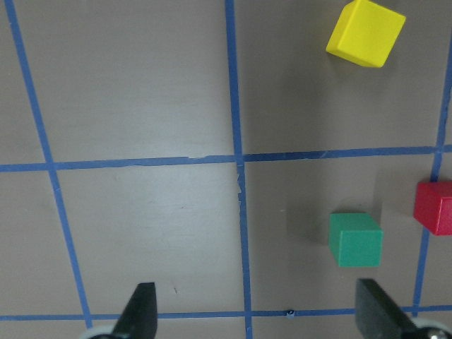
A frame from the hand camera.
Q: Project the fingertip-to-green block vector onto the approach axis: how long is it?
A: about 21.9cm
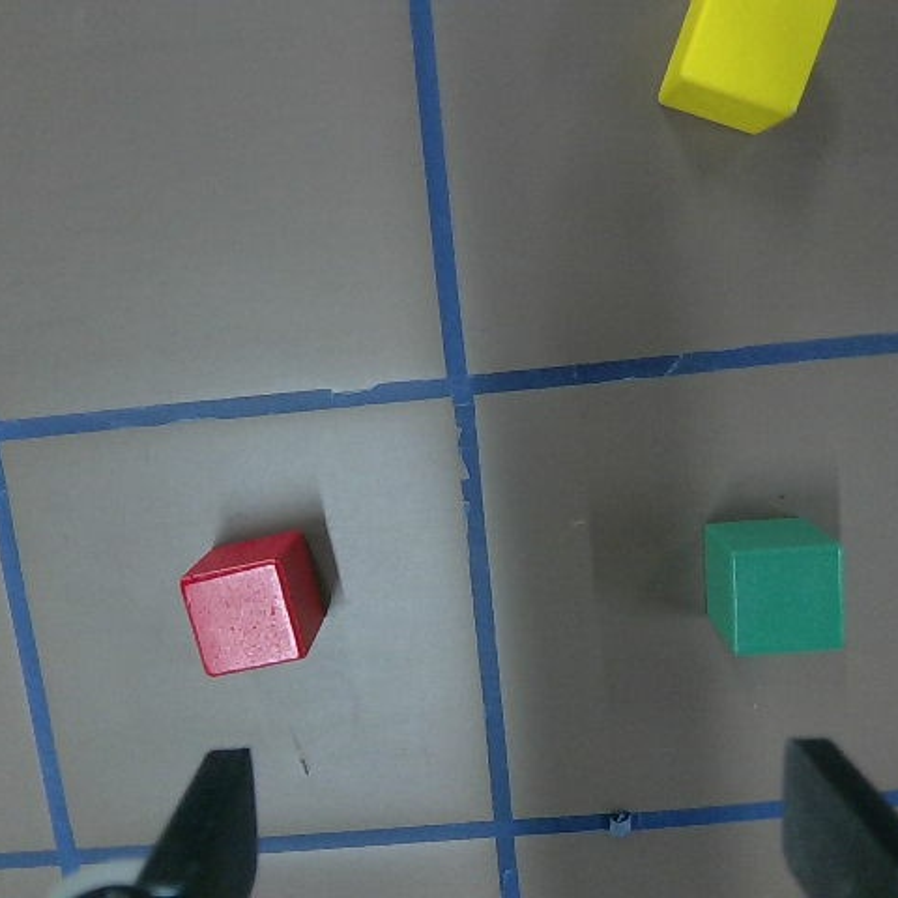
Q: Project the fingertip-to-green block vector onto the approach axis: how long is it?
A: about 22.2cm
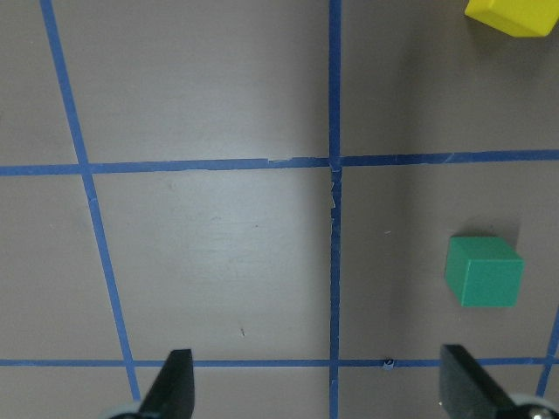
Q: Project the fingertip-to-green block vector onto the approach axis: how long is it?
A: about 19.8cm
